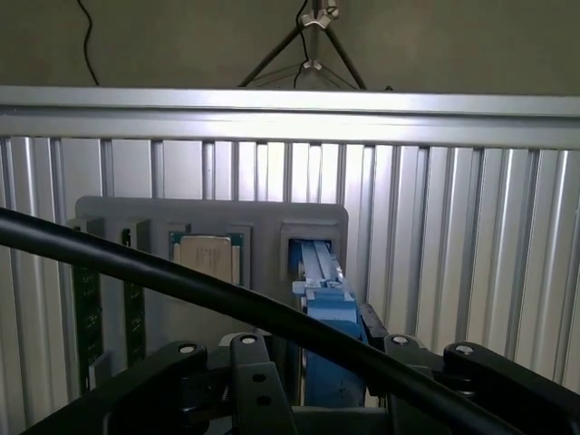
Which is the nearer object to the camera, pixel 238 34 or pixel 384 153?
pixel 384 153

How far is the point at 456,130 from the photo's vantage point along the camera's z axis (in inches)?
10.28

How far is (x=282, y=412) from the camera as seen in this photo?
72mm

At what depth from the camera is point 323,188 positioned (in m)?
0.27

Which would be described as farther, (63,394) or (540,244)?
(63,394)

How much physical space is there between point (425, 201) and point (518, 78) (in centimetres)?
110.3

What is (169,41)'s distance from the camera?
1076 mm

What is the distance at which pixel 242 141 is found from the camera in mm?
267

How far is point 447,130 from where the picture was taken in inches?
10.29

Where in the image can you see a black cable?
(180,276)

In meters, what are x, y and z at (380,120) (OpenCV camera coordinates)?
(0.067, -0.075, 0.262)

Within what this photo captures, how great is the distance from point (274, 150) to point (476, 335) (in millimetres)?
214

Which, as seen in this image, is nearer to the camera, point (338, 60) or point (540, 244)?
point (540, 244)

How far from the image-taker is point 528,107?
256mm

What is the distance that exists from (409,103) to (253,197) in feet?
0.44

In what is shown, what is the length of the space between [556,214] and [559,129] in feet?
0.21

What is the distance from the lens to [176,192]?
27.1 cm

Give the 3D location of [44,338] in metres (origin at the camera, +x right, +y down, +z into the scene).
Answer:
(-0.203, 0.097, 0.292)
